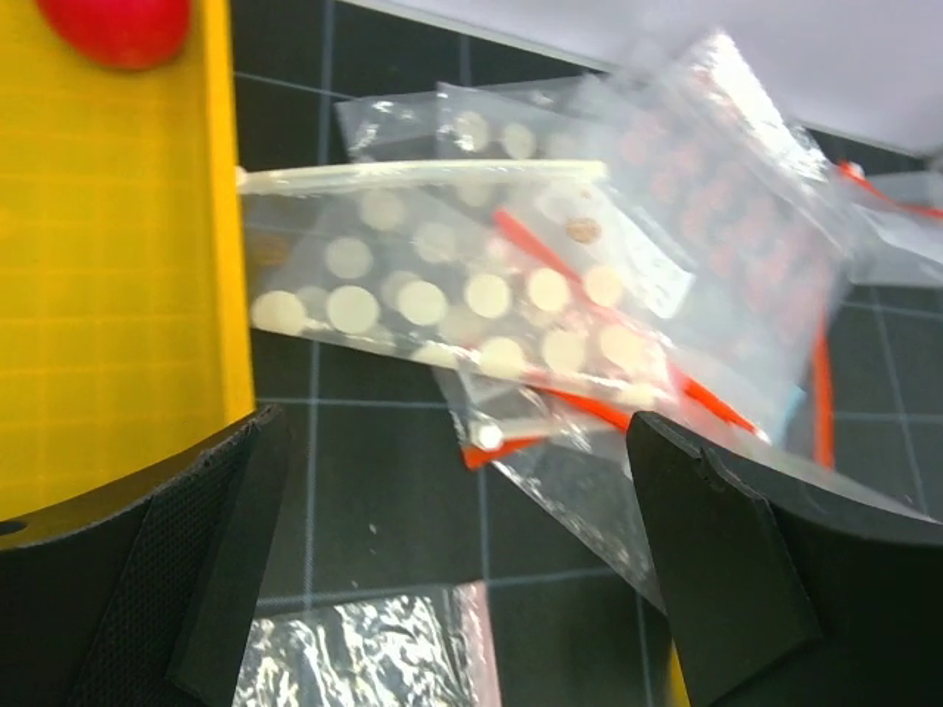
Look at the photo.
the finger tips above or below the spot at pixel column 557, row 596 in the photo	above
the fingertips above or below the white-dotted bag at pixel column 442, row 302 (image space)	below
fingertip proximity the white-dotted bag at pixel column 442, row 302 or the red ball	white-dotted bag
